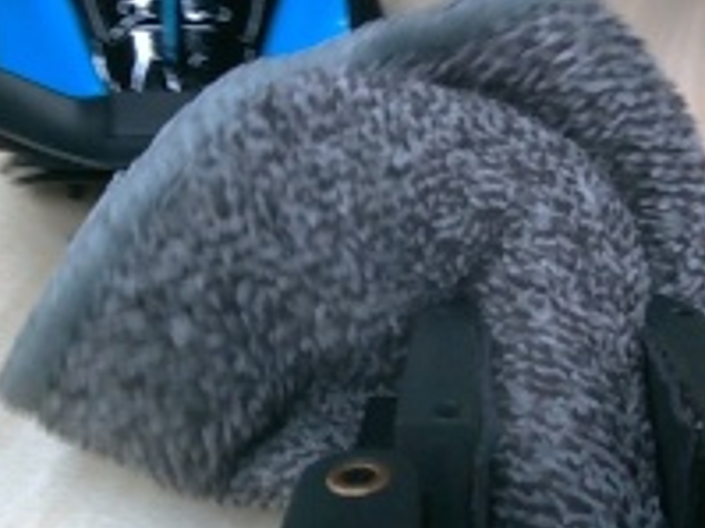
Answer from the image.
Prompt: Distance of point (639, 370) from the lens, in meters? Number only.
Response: 0.081

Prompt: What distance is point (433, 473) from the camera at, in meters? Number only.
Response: 0.068

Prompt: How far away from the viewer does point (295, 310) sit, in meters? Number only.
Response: 0.086

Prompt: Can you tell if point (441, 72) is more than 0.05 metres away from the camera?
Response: Yes.

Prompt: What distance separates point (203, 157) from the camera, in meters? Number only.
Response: 0.085

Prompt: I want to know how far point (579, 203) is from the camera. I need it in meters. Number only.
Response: 0.084

